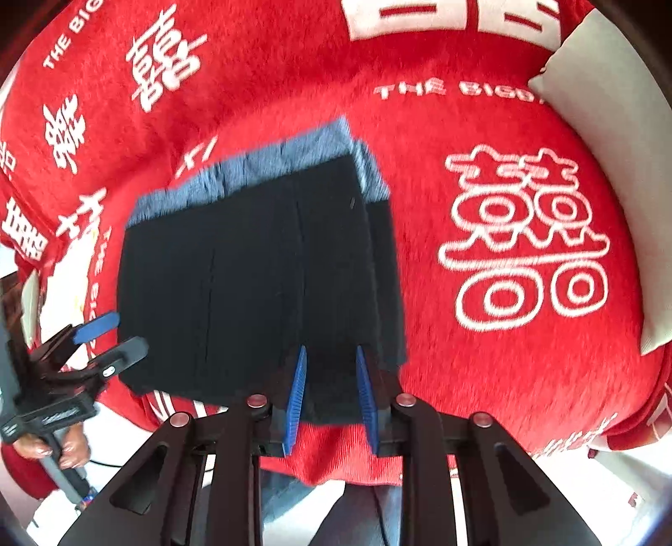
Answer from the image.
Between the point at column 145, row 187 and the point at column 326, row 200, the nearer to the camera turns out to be the point at column 326, row 200.
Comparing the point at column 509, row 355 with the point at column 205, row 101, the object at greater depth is the point at column 205, row 101.
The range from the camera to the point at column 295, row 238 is one hundred forty-eight millimetres.
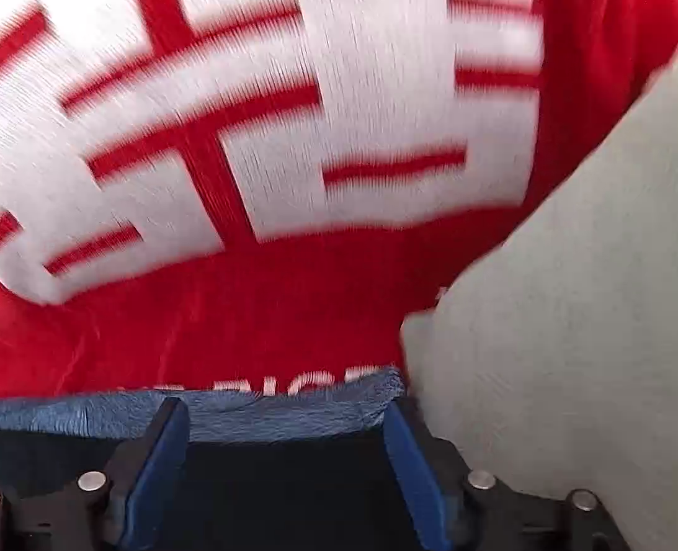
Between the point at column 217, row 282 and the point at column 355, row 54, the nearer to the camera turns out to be the point at column 355, row 54.
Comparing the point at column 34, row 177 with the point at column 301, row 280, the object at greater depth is the point at column 301, row 280.
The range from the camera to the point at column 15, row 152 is one hundred twenty-five millimetres.
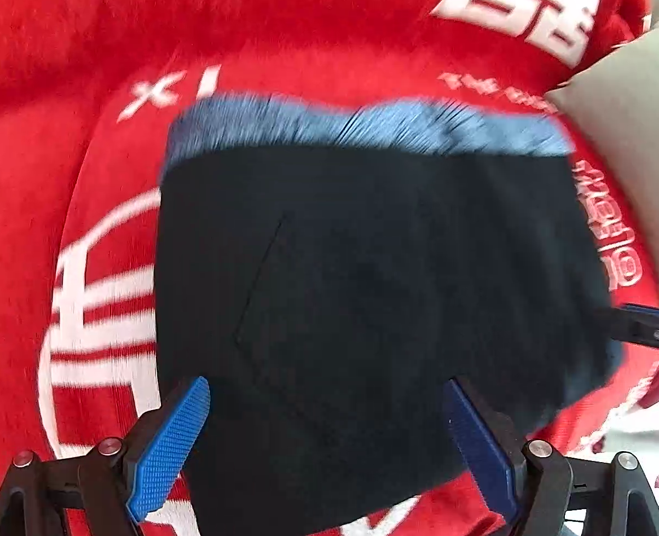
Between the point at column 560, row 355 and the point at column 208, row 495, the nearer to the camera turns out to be the point at column 208, row 495.
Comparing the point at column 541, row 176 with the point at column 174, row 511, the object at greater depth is the point at column 541, row 176.
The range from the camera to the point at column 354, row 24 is two hundred ninety-seven millimetres.
